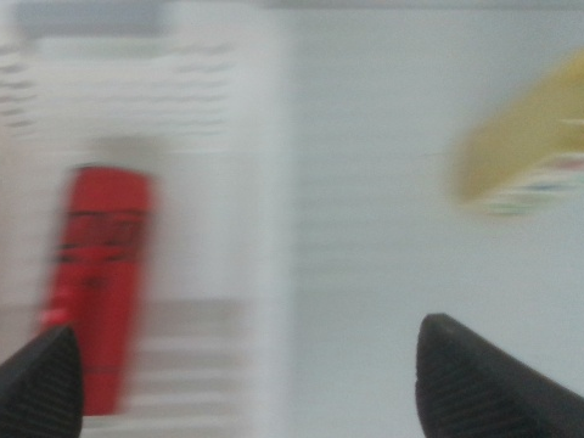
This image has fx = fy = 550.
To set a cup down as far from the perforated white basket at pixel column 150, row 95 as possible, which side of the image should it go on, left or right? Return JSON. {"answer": "right"}
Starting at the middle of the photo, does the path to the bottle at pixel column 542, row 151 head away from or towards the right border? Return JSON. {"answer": "towards"}
